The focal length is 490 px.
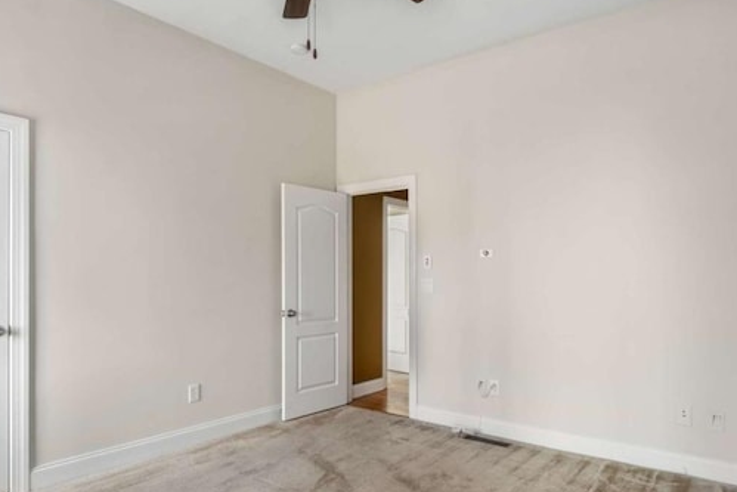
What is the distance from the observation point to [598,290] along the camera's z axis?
3392mm

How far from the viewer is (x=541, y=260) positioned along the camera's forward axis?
3.67m

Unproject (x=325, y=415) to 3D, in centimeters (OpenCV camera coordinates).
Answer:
(-39, 156, 443)

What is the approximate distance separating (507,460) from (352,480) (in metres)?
1.11

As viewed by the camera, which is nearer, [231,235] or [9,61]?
[9,61]

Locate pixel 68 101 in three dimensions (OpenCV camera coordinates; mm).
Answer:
(-1897, -912, 3224)

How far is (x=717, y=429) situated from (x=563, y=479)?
0.99m

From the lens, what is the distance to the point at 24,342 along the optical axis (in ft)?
9.57

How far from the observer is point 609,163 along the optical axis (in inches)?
134

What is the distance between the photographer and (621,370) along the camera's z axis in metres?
3.28

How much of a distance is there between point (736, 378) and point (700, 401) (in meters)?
0.25

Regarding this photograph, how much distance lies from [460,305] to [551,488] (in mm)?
1618

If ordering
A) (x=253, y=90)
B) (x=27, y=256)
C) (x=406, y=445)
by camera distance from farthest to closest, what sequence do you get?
(x=253, y=90) → (x=406, y=445) → (x=27, y=256)

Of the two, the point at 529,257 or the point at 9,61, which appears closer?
the point at 9,61

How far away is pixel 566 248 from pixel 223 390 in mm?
2898

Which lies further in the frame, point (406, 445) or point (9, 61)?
point (406, 445)

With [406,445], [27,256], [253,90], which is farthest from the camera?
[253,90]

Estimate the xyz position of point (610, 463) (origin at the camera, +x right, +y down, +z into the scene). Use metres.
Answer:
(1.65, 1.48, 3.20)

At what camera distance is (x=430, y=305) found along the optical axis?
430 centimetres

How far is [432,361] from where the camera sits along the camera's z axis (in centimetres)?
427

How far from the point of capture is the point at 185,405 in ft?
12.2

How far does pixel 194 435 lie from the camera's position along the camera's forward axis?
3727 mm

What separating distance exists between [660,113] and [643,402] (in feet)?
6.32
